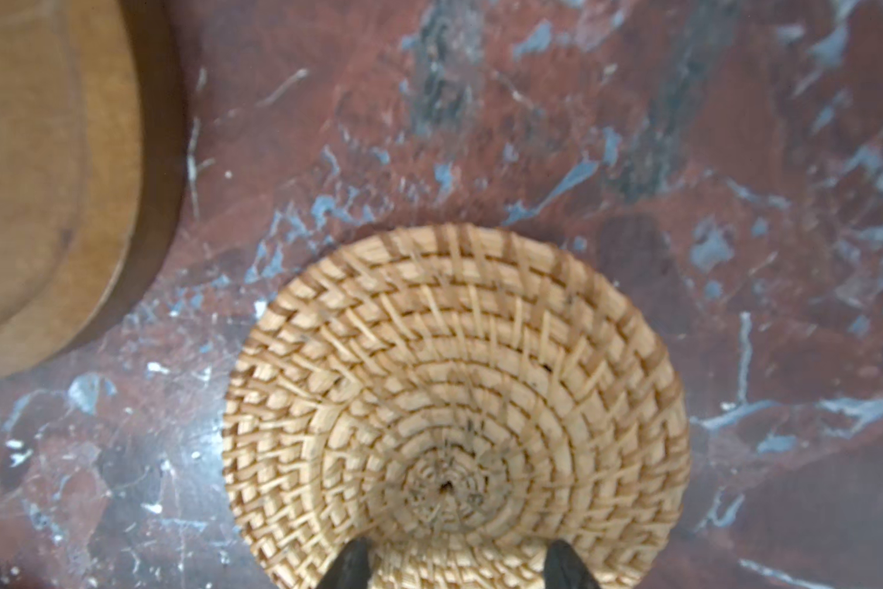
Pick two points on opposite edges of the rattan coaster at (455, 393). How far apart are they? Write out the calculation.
Real span ~ 10.3 cm
Opposite edges: (224, 441), (687, 441)
Span in pixels = 687 - 224 = 463 px
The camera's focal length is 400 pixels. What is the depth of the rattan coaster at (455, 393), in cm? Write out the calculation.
Depth = focal length * real span / span in pixels = 400 * 10.3 / 463 = 8.9 cm
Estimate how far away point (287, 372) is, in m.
0.084
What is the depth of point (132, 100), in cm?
6.4
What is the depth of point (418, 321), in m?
0.079
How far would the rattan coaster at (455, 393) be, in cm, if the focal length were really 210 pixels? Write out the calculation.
Depth = focal length * real span / span in pixels = 210 * 10.3 / 463 = 4.7 cm
